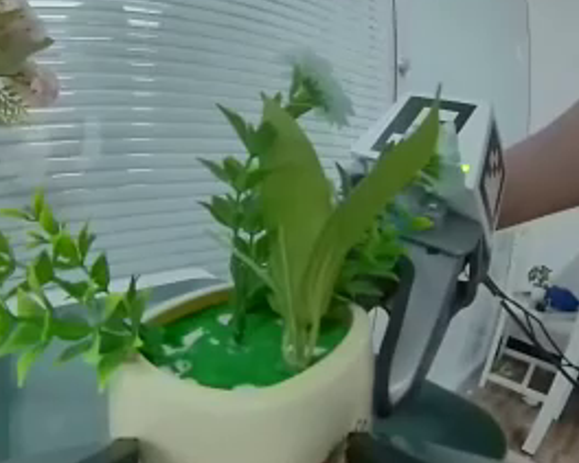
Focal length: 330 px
So how far away from us is the potted flower at pixel (242, 455) in this picture? Don't guess: give 'null' if it isn't shown. Answer: 3in
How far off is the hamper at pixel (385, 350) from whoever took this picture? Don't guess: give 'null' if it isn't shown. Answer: null
